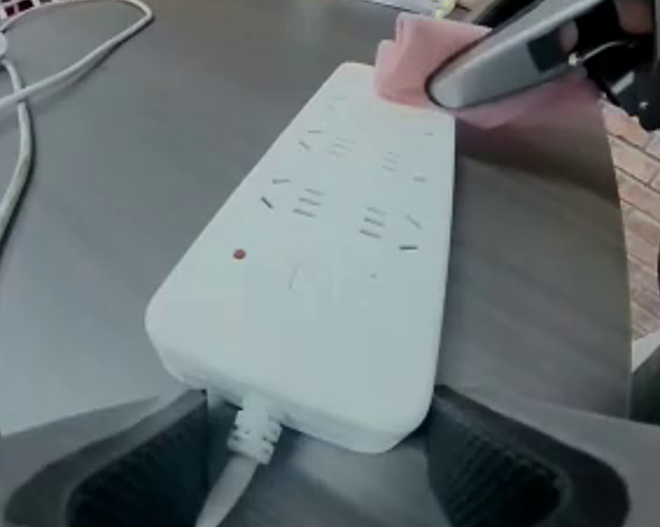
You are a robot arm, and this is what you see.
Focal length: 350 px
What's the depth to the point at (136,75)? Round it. Approx. 0.24 m.
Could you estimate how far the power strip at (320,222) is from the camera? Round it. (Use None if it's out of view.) Approx. 0.12 m.
